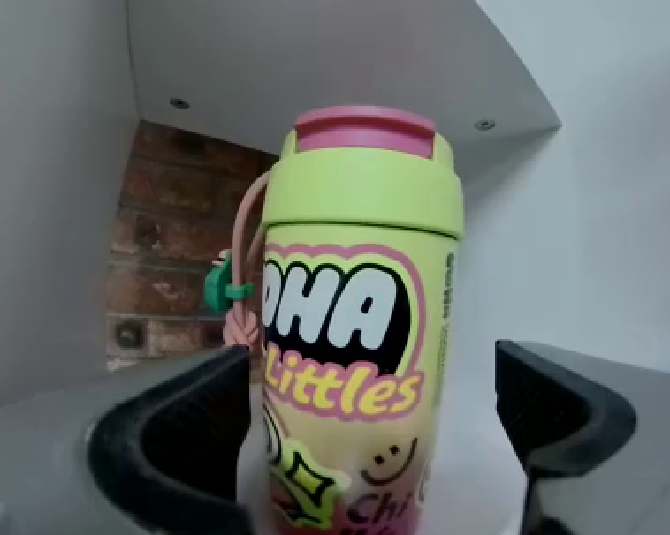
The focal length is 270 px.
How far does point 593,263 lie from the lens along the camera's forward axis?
0.128m

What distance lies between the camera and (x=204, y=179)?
30.6cm

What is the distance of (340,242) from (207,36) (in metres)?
0.131

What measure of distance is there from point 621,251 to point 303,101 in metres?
0.237

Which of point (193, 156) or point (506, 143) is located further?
point (193, 156)

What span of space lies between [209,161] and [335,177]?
0.282 meters

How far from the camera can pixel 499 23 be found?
0.075 m

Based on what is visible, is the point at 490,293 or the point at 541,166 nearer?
the point at 541,166

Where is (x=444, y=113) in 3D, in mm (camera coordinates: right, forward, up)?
(74, 152, 105)

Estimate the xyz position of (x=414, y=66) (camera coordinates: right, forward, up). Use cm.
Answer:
(4.0, 11.2, 10.7)

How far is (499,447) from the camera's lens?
168mm

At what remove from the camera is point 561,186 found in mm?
137

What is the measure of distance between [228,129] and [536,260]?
271 mm

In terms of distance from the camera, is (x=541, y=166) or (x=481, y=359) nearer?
(x=541, y=166)

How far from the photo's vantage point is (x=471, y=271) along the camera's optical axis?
202mm

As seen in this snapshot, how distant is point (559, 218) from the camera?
0.141 metres

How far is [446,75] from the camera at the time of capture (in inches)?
4.48
